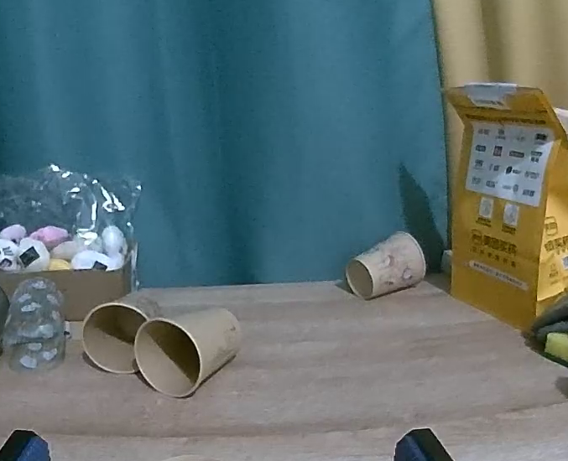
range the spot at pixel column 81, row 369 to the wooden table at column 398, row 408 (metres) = 0.302
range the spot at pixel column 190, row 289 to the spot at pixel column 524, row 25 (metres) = 0.595
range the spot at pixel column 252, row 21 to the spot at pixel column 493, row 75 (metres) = 0.337
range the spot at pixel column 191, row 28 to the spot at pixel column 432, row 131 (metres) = 0.353
